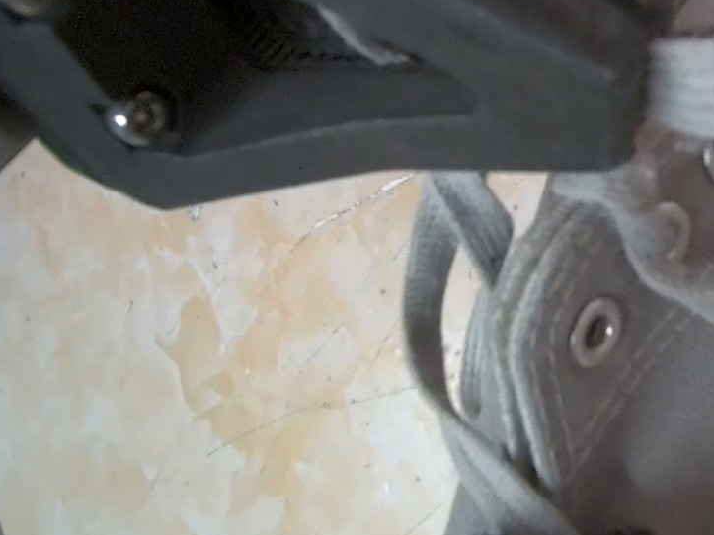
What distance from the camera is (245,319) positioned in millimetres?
238

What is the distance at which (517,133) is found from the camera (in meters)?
0.07

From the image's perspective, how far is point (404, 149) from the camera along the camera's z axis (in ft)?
0.26

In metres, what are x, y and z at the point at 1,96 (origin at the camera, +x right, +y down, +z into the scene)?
(-0.045, -0.022, 0.106)

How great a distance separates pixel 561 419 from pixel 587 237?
2.4 cm

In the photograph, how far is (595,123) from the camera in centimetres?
6.1

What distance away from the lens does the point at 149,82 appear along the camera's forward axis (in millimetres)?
94

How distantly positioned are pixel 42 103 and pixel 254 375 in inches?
5.71

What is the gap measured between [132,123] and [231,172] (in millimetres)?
13

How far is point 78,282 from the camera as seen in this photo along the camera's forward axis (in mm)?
309

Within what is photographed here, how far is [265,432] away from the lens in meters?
0.23

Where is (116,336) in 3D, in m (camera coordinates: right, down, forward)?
(-0.083, 0.022, 0.287)

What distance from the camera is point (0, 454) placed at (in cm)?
33.3

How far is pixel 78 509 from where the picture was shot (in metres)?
0.29

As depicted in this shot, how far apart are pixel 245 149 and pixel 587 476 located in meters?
0.06

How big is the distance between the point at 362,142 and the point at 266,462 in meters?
0.16

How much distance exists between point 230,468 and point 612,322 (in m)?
0.17

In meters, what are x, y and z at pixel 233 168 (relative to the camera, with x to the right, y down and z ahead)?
(-0.015, -0.013, 0.097)
